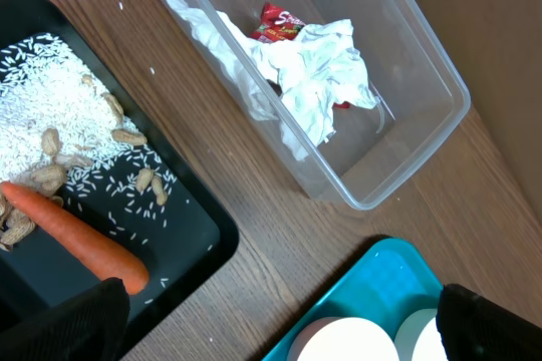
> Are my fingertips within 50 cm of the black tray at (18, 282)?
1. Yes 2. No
1.
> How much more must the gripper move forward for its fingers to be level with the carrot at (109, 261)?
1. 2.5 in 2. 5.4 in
2.
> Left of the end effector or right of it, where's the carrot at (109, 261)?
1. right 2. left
2.
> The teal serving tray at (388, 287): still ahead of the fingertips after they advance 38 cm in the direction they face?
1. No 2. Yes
1.
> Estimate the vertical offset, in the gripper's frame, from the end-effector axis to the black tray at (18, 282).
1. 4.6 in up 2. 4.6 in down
2.
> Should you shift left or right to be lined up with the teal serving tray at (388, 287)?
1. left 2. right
2.
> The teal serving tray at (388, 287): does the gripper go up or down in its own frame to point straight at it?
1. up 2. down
2.
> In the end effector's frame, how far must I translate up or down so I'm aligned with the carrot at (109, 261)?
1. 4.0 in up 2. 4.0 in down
2.
